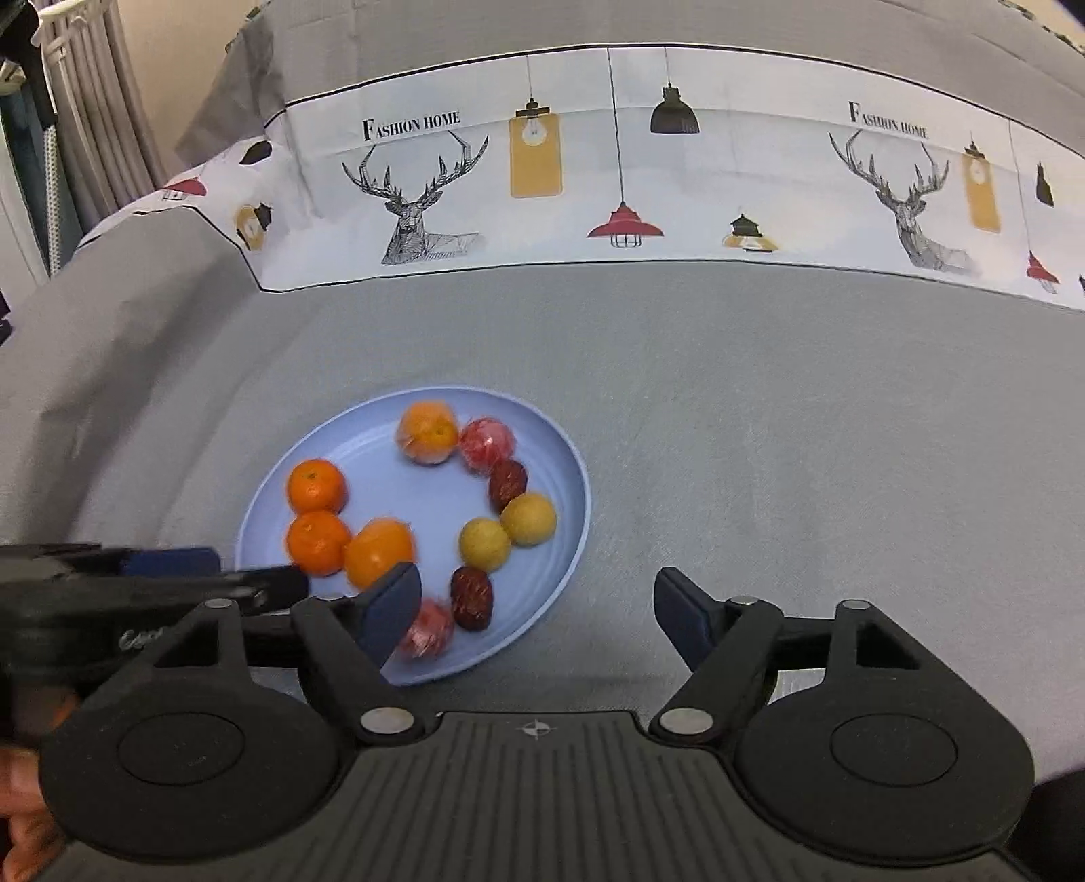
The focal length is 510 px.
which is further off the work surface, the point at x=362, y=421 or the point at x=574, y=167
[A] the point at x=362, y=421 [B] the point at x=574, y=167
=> B
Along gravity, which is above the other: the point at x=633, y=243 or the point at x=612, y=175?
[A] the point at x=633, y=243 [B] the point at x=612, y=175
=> B
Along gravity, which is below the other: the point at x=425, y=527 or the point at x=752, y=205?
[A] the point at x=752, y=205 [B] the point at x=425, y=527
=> B
